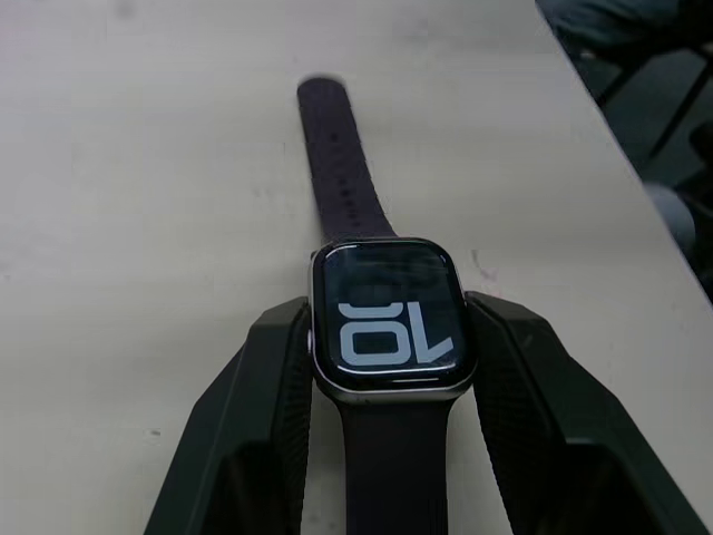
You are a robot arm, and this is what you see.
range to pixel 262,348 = 77 mm.
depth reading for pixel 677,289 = 145 mm.
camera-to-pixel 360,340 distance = 87 mm.
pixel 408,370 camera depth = 83 mm.
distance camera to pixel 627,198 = 167 mm.
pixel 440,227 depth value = 146 mm.
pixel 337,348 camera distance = 86 mm.
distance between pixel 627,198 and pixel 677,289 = 41 mm.
